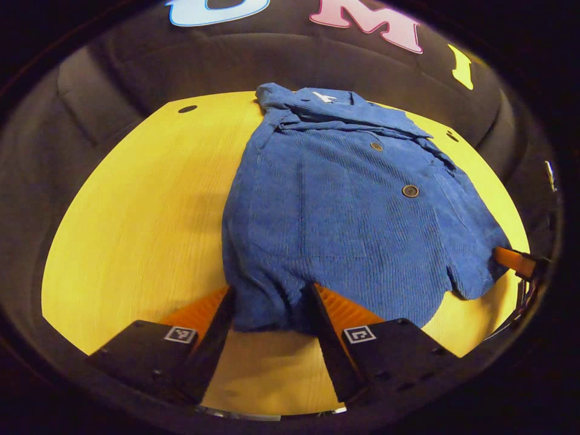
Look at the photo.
Which one is closer to the lens, point 347,146 or point 240,268, in this image? Answer: Point 240,268
What's the straight distance from point 298,196 over to point 160,209? Answer: 16.6 centimeters
Tell me the distance from the camera to the yellow table @ 144,199. Answer: 20.5 centimeters
At which pixel can you see a blue corduroy shirt, and how far away, in centimeters? Answer: 350,205, 19.7 centimeters
